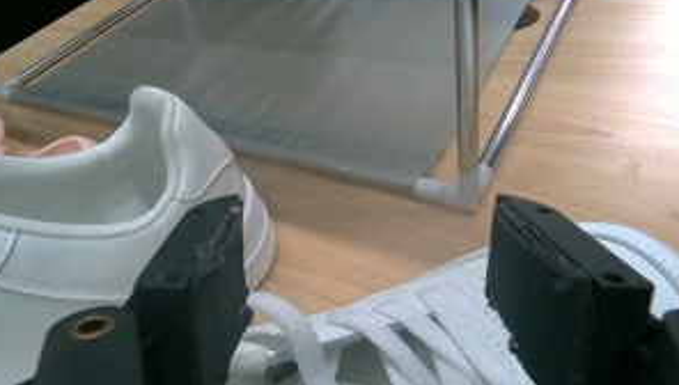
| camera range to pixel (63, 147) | 12.8 in |
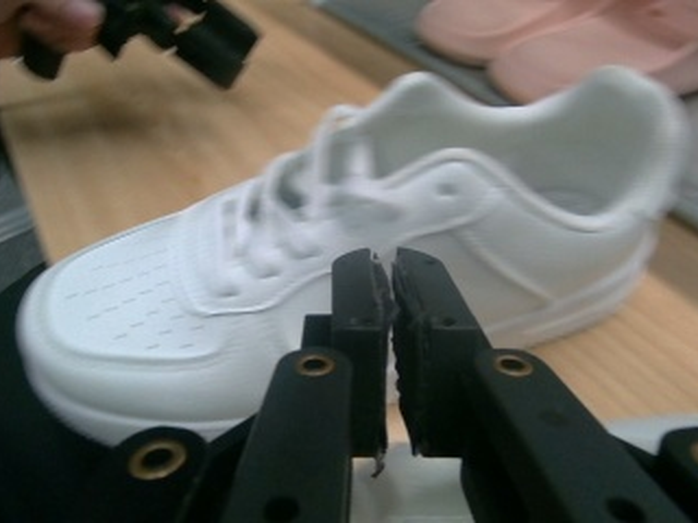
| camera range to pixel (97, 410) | 6.6 in |
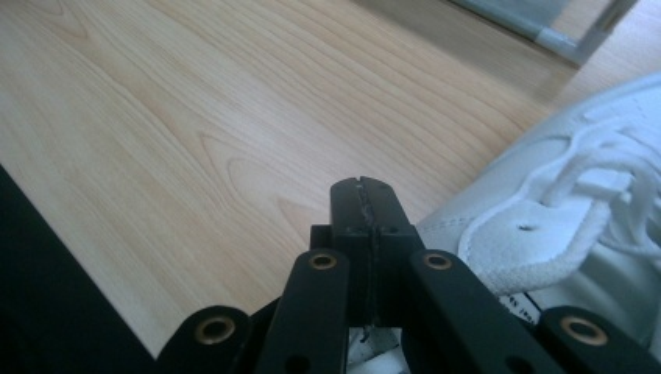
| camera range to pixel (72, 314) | 7.1 in |
